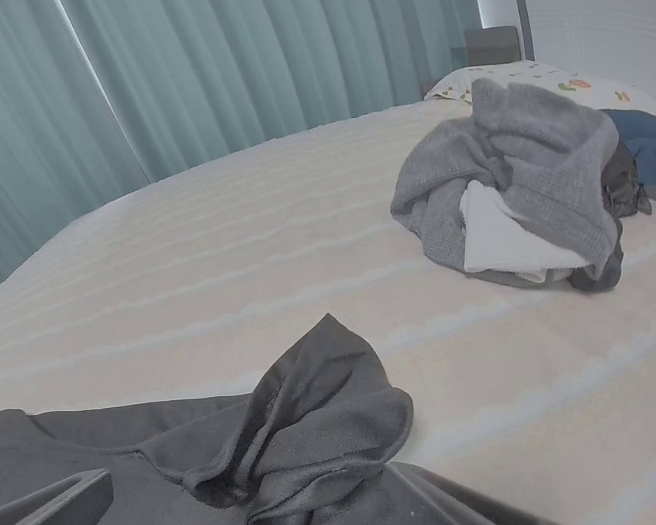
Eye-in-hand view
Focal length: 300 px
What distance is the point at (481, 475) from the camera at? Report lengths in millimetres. 126 millimetres
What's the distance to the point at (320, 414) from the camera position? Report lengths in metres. 0.145 metres
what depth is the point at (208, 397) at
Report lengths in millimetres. 185 millimetres
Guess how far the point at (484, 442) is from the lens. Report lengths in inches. 5.5 inches
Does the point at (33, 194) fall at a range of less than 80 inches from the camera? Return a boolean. true
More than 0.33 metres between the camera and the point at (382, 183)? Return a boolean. true
